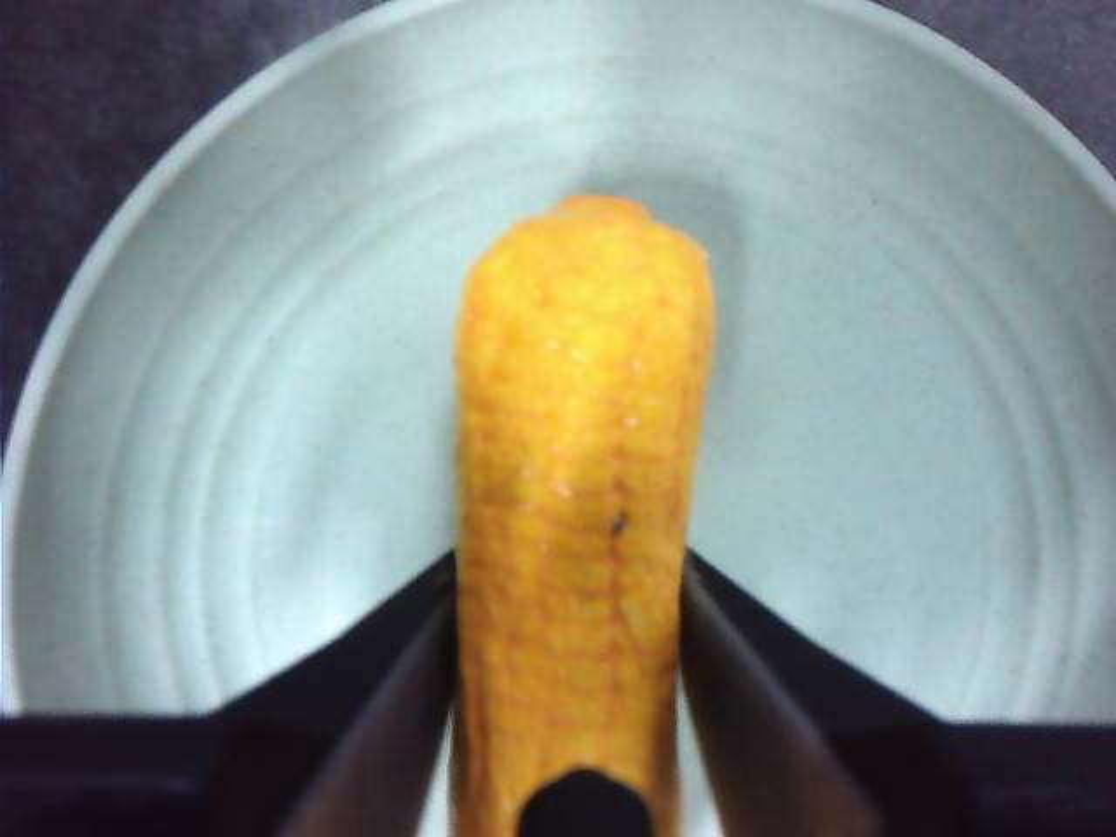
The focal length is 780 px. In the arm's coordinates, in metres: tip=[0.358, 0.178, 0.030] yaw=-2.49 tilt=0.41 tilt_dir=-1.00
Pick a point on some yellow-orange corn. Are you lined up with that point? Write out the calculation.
Yellow-orange corn: pixel (586, 313)
Spot straight below the gripper: (571, 567)
Gap right in the image ≈ 0.000 m
Gap up in the image ≈ 0.038 m
Image right, in the arm's axes = (cos(yaw), sin(yaw)) = (cos(-2.49), sin(-2.49)) = (-0.795, -0.606)
Image up, in the arm's axes = (-sin(yaw), cos(yaw)) = (0.606, -0.795)
Move = gap right × image right + gap up × image up = 0.000 × (-0.795, -0.606) + 0.038 × (0.606, -0.795) = (0.023, -0.030) m
New position = tip + move = (0.358, 0.178) + (0.023, -0.030) = (0.381, 0.148) m
Distance to move = √(0.023² + (-0.030)²) = 0.038 m
Lined up (within 0.02 m)? 0.038 ≥ 0.02, so no
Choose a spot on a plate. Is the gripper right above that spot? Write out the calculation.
Plate: pixel (231, 478)
Spot straight below the gripper: (571, 567)
Gap right in the image ≈ -0.061 m
Gap up in the image ≈ 0.014 m
Image right, in the arm's axes = (cos(yaw), sin(yaw)) = (cos(-2.49), sin(-2.49)) = (-0.795, -0.606)
Image up, in the arm's axes = (-sin(yaw), cos(yaw)) = (0.606, -0.795)
Move = gap right × image right + gap up × image up = -0.061 × (-0.795, -0.606) + 0.014 × (0.606, -0.795) = (0.057, 0.026) m
New position = tip + move = (0.358, 0.178) + (0.057, 0.026) = (0.415, 0.204) m
Distance to move = √(0.057² + 0.026²) = 0.063 m
Lined up (within 0.02 m)? 0.063 ≥ 0.02, so no
